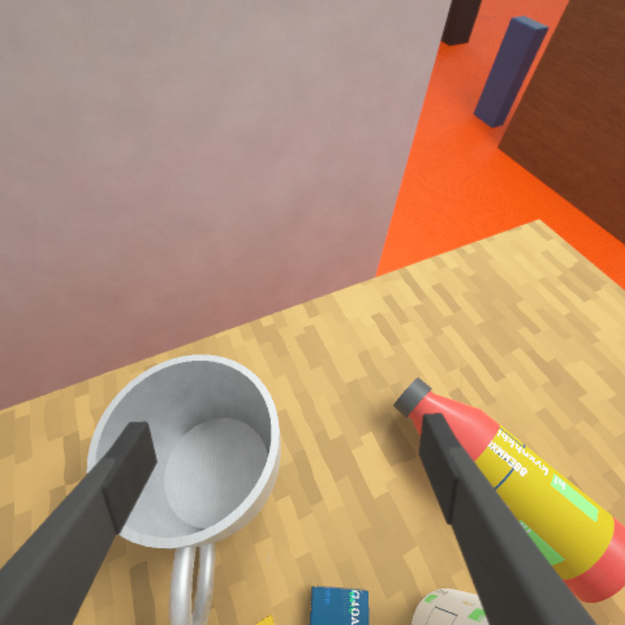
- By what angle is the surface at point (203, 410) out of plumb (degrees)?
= 11
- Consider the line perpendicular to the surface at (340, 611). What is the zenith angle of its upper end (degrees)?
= 0
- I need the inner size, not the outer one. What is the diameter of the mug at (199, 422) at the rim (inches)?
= 3.6
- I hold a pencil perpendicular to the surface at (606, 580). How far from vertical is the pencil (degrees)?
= 40
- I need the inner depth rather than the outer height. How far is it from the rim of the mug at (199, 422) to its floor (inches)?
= 3.4
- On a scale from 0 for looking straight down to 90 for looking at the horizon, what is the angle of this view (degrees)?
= 34
